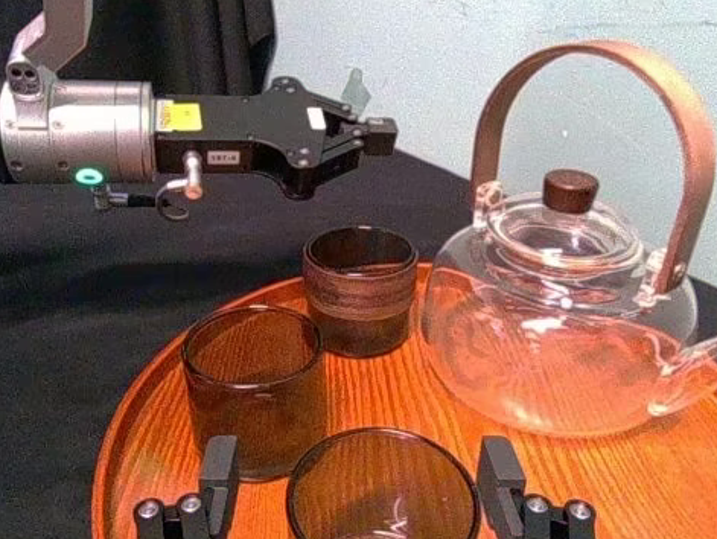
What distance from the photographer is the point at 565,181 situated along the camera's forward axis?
304 mm

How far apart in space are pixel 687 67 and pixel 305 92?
292mm

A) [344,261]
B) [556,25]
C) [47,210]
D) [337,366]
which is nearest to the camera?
[337,366]

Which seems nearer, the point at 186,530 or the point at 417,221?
the point at 186,530

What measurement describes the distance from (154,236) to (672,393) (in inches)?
16.76

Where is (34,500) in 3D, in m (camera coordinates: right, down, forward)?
(-0.154, 0.109, 0.276)

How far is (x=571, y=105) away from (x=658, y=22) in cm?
10.0

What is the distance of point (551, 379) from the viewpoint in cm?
29.4

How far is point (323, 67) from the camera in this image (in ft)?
2.90

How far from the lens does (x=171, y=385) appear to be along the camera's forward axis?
34.3cm

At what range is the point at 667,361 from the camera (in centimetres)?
28.5

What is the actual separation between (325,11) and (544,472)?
0.73 m

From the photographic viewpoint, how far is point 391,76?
755mm

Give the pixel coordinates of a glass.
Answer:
[381, 504]

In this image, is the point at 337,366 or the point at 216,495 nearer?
the point at 216,495

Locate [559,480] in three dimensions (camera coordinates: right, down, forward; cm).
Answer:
(9.6, 10.1, 28.9)

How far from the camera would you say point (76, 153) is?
12.61 inches

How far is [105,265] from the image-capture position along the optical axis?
48.5cm
